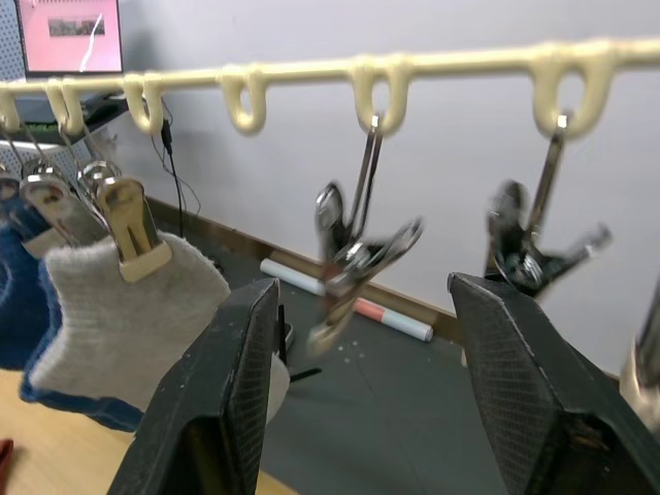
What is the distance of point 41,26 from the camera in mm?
1097

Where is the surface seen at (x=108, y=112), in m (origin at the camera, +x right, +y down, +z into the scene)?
(-0.511, -0.304, 0.918)

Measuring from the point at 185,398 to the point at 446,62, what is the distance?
0.353ft

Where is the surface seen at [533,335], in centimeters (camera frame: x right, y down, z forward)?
(3.4, 1.5, 6.8)

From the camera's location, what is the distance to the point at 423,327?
1.219 meters

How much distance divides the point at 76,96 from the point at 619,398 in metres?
0.179

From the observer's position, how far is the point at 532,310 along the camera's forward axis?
75 mm

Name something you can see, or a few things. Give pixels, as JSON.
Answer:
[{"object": "free clips", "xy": [361, 249]}]

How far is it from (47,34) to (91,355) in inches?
52.01

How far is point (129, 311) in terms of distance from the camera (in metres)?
0.156

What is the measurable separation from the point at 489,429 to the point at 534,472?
0.055 ft

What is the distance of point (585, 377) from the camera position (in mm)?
64

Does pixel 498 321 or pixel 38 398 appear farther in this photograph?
pixel 38 398

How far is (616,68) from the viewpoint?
0.331 ft

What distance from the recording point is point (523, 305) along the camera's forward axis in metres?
0.077

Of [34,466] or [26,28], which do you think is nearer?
[34,466]

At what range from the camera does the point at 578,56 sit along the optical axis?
103 mm

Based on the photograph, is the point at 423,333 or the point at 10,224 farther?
the point at 423,333
